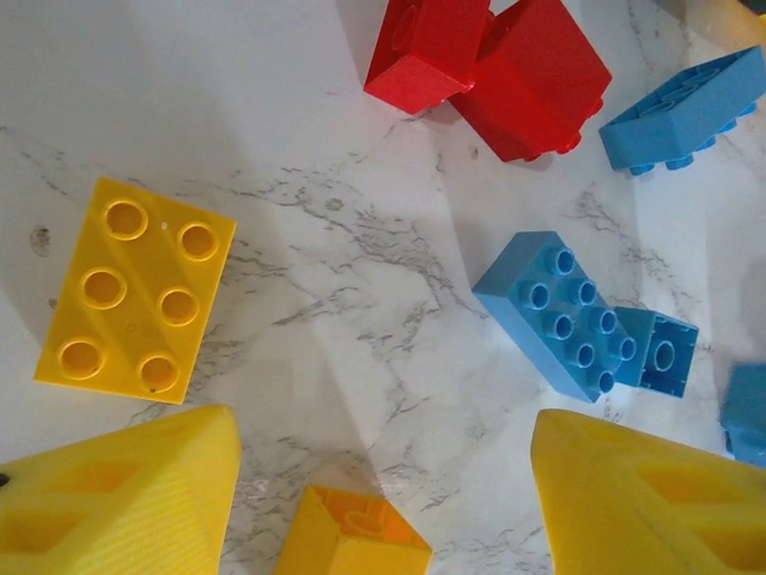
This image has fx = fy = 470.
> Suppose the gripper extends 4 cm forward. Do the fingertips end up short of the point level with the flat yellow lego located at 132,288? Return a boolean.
false
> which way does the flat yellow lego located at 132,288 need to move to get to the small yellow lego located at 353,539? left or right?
right
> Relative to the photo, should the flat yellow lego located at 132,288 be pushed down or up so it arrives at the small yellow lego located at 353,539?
down
